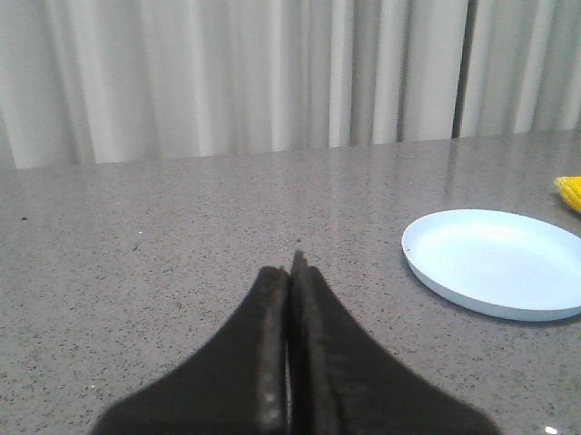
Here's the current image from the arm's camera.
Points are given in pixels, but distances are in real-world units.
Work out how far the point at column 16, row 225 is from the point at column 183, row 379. Close to 23.3 in.
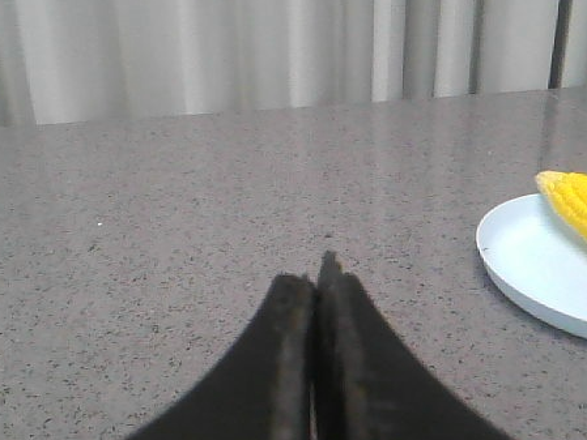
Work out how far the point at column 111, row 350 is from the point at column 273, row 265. Close to 5.1 in.
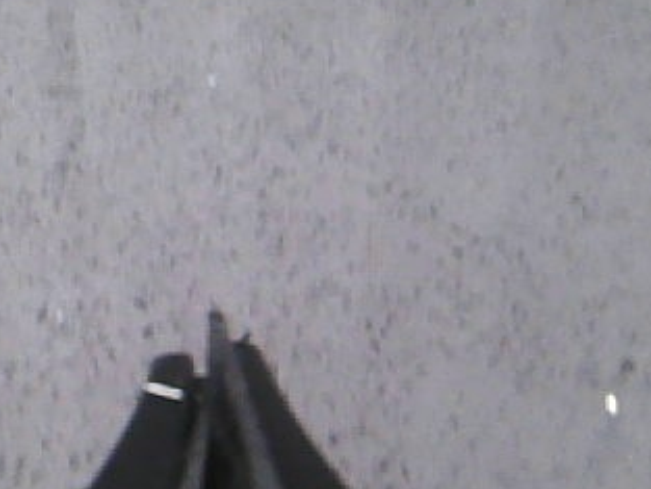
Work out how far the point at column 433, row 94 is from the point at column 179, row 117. Close to 2.9 in.
